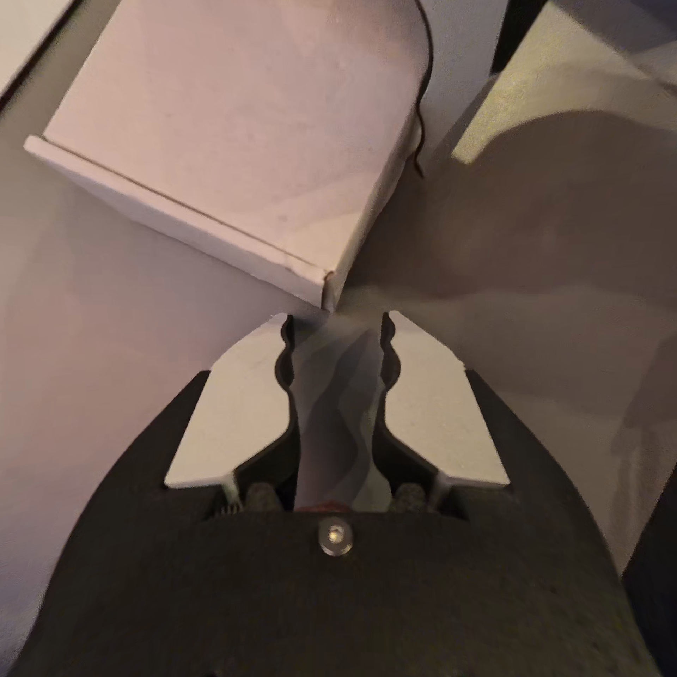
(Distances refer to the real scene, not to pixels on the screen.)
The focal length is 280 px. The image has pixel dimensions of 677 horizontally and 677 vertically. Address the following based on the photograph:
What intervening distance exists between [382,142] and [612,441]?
202 millimetres

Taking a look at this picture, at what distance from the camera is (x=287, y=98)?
95 mm

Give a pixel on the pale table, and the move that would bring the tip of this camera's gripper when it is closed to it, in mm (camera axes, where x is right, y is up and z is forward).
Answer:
[91, 348], offset (-121, -15, -4)

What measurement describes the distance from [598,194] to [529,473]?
19.4 centimetres

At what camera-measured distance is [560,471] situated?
6.3cm

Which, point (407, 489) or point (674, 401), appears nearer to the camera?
point (407, 489)

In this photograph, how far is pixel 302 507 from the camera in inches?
5.74

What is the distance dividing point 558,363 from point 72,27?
31.2 centimetres

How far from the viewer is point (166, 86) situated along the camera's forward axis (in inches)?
3.63

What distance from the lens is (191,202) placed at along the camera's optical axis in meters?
0.091

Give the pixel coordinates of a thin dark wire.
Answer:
[422,91]

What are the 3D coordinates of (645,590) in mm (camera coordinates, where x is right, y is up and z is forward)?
(175, -144, 162)

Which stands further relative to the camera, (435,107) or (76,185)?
(76,185)

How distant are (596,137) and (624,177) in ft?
0.096

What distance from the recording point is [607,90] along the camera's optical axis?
0.172 meters

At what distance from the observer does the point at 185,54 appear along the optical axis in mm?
93

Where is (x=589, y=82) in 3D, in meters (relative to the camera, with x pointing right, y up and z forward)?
(0.152, 0.154, 0.171)

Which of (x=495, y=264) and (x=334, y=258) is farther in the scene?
(x=495, y=264)

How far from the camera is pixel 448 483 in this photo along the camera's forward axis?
0.199 ft
